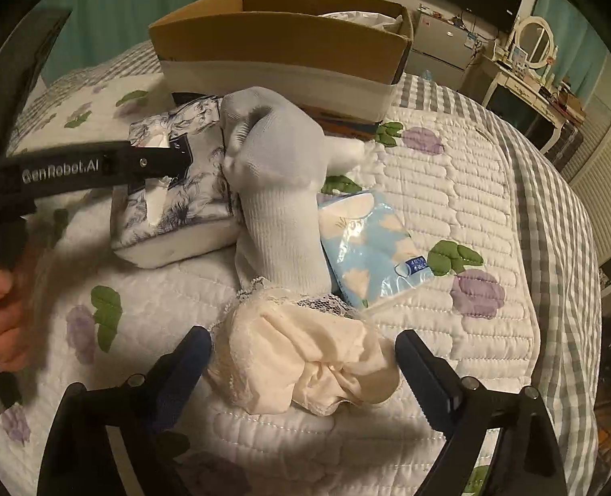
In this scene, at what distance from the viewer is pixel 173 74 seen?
0.168 meters

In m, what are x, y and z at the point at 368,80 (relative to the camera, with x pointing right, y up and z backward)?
(0.047, 0.125, -0.149)

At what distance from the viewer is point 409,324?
12.8cm

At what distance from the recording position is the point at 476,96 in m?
1.261

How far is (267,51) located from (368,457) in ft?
0.878

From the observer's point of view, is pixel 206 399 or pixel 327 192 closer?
pixel 206 399

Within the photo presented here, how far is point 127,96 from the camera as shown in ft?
0.709

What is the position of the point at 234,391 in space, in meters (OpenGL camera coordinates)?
(-0.031, -0.063, -0.092)

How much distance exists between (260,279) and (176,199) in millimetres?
63

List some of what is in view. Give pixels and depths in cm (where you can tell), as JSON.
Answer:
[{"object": "grey-white sock", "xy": [280, 184], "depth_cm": 11.0}, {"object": "cream lace-trimmed cloth", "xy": [304, 361]}]

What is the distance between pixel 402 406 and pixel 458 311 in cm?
7.0

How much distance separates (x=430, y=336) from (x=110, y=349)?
19.9 centimetres

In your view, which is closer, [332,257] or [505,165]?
[332,257]

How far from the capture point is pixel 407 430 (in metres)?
0.096

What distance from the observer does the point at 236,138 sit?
0.113 metres

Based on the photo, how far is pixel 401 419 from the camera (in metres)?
0.099

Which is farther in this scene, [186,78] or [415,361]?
[186,78]

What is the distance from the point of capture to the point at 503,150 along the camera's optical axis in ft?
0.647
